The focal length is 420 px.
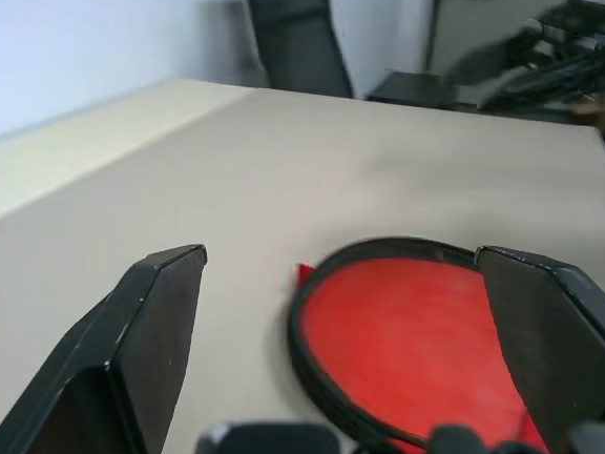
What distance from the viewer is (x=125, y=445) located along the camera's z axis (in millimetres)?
64

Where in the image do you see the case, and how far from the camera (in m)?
[424,327], 0.285 m

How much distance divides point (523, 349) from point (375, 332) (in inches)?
8.11

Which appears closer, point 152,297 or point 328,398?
point 152,297

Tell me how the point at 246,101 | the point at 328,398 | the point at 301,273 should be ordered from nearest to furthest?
the point at 328,398
the point at 301,273
the point at 246,101

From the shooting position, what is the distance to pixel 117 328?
64mm

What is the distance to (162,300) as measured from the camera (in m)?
0.074

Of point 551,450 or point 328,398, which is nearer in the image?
point 551,450

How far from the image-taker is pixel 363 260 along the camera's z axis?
34.8 cm

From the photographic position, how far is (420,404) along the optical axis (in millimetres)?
234

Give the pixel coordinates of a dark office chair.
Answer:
[293,27]

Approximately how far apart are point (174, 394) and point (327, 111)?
72.9cm

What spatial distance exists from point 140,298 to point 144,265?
11 millimetres

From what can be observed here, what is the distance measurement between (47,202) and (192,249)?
1.498 ft

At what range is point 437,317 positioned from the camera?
293 mm

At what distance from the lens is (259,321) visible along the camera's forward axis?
0.310 meters

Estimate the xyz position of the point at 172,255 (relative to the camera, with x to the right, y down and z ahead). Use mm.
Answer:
(-27, 6, 87)

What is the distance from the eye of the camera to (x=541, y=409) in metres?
0.074

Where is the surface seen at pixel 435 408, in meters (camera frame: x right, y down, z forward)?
(0.074, 0.102, 0.231)
